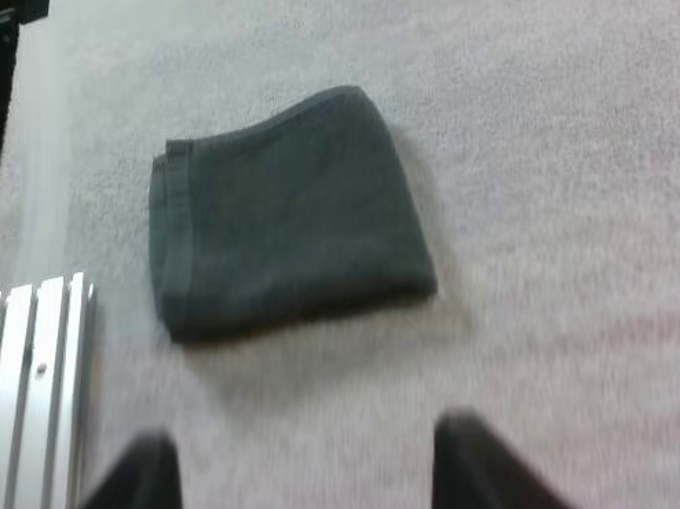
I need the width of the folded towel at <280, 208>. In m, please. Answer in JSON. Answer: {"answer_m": 0.147}
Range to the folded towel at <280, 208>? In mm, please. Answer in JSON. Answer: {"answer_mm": 461}
